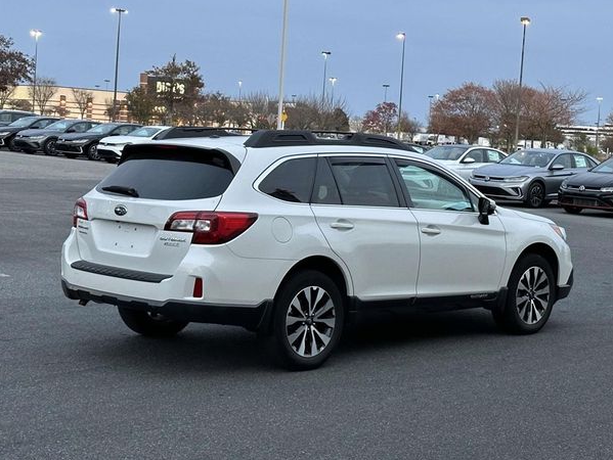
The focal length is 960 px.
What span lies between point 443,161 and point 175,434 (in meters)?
23.2

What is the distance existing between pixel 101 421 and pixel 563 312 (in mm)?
5710

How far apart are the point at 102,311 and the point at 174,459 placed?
13.4 feet

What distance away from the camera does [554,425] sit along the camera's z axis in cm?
575

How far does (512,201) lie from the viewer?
26.3 metres

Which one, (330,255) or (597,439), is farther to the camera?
(330,255)

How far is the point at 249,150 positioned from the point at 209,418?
6.74ft

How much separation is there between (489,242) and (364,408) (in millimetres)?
2641

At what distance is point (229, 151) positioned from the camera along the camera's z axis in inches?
264

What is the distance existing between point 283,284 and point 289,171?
85 cm

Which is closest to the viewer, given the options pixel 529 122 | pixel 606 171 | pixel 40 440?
pixel 40 440

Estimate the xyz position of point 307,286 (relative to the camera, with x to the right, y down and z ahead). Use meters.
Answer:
(0.01, 0.40, 6.71)

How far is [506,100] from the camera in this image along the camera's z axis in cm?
7767

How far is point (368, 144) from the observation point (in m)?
7.64

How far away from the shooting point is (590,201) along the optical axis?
75.8ft

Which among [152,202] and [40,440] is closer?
[40,440]

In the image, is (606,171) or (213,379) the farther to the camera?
(606,171)

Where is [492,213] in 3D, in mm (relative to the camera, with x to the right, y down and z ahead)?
(1578, -143, 8114)

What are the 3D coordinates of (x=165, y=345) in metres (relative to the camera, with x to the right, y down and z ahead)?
(-1.11, 0.90, 7.51)

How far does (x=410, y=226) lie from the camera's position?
7.42 m

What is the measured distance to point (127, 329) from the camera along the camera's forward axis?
7.99 meters

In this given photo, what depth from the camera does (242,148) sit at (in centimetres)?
678

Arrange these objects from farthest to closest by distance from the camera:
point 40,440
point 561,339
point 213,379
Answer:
point 561,339 → point 213,379 → point 40,440
